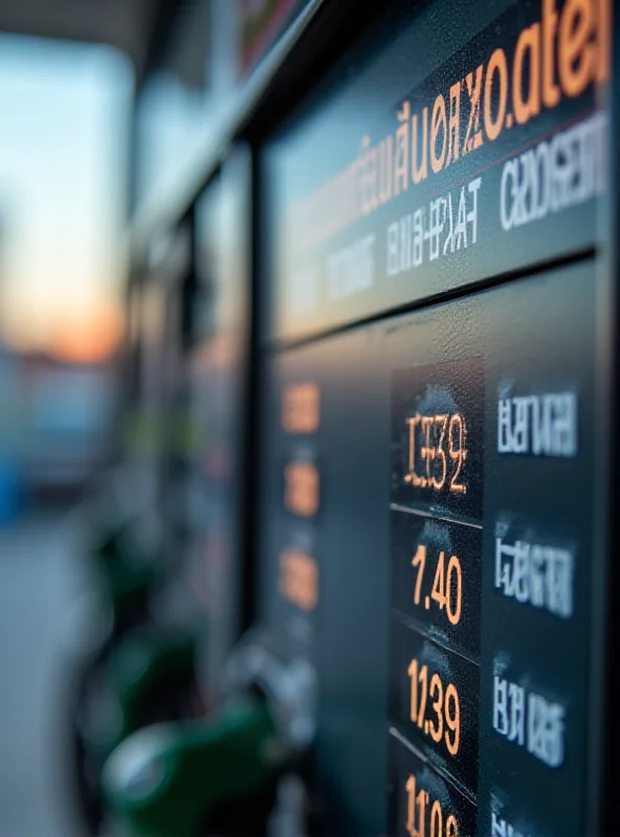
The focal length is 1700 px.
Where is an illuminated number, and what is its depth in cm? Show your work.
Pixel: (439, 705)
Edges: (412, 660), (457, 752)
Apparent span = √((457 − 412)² + (752 − 660)²) = 102 px
Actual span ≈ 6.0 cm
Distance from the camera = focal length × actual span ÷ apparent span = 1700 × 6.0 ÷ 102 = 100.0 cm
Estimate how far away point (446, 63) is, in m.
0.97
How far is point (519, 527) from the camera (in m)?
0.89
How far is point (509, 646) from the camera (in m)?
0.91
